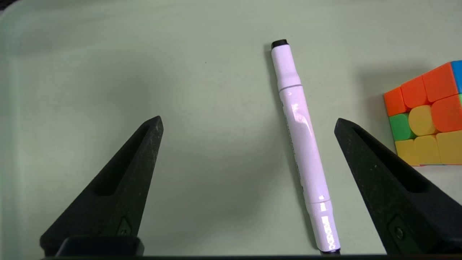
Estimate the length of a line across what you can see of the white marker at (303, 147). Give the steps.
Real size ~ 1.6 cm
Edge pixels: (293, 150), (316, 144)
Size in the image = sqrt((316 - 293)**2 + (150 - 144)**2) = 24 px
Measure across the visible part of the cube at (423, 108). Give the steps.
Real size ~ 5.7 cm
Edge pixels: (423, 74), (423, 165)
Size in the image = 165 - 74 = 91 px
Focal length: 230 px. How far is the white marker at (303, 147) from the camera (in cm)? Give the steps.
Distance = focal length * real size / size in the image = 230 * 1.6 / 24 = 15.3 cm
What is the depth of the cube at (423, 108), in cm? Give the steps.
Distance = focal length * real size / size in the image = 230 * 5.7 / 91 = 14.4 cm
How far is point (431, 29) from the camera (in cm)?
18.4
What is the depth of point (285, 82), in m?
0.164
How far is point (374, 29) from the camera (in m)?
0.185
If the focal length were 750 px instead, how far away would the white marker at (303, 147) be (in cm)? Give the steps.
Distance = focal length * real size / size in the image = 750 * 1.6 / 24 = 50.0 cm
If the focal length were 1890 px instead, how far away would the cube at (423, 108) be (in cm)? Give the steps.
Distance = focal length * real size / size in the image = 1890 * 5.7 / 91 = 118.4 cm
